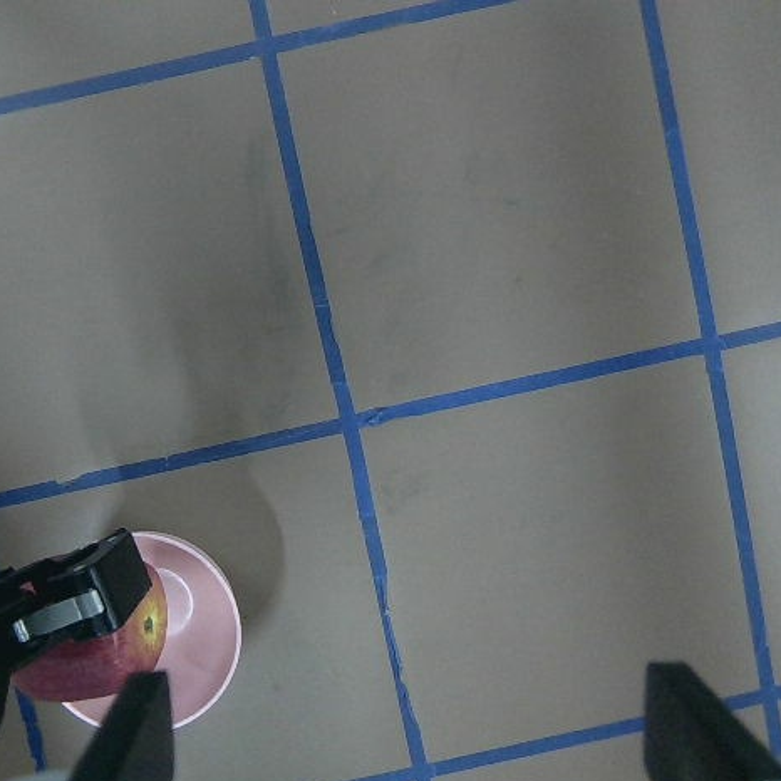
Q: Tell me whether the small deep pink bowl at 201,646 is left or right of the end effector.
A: Left, I think.
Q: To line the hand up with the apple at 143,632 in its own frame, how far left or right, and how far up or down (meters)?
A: Aligning the claw with the apple at 143,632 in the end effector's frame takes 0.111 meters left and 0.073 meters down.
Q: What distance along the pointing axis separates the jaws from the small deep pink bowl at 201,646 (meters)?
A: 0.319 meters.
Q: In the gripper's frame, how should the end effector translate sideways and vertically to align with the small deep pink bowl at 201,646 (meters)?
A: The gripper should go 0.105 meters left and 0.129 meters down.
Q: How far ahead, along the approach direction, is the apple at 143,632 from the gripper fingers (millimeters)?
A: Roughly 205 millimeters ahead of the tips.
